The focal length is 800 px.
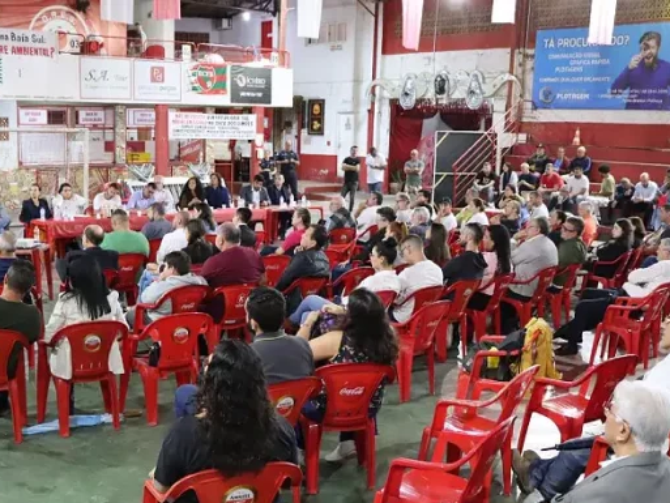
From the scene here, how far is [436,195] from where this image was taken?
57.0 ft

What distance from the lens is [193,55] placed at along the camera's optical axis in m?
16.5

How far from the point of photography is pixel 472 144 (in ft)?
59.3

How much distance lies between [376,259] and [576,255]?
8.42ft

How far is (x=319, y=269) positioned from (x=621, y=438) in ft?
12.5

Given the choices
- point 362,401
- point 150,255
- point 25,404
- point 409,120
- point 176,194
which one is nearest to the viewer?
point 362,401

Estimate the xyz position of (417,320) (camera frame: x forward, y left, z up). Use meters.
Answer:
(5.49, -0.56, -0.47)

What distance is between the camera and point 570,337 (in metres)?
6.96

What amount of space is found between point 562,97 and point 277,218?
29.0 feet

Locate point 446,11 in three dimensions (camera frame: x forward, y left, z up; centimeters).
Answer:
(2017, -278, 602)

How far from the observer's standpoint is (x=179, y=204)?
11041 mm

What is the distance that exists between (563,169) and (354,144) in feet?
24.0

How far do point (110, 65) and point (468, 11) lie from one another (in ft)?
30.3

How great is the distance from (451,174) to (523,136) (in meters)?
2.24

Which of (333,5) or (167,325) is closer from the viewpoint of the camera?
(167,325)

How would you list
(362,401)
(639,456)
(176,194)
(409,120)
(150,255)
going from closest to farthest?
1. (639,456)
2. (362,401)
3. (150,255)
4. (176,194)
5. (409,120)

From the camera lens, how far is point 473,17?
19.5m

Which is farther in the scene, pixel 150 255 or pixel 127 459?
pixel 150 255

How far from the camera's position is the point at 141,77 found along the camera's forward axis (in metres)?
15.1

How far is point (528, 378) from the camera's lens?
392cm

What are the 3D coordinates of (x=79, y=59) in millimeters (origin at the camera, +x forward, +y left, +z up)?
(14158, 4564, 3423)

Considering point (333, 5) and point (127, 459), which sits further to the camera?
point (333, 5)

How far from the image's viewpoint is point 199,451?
2.68m
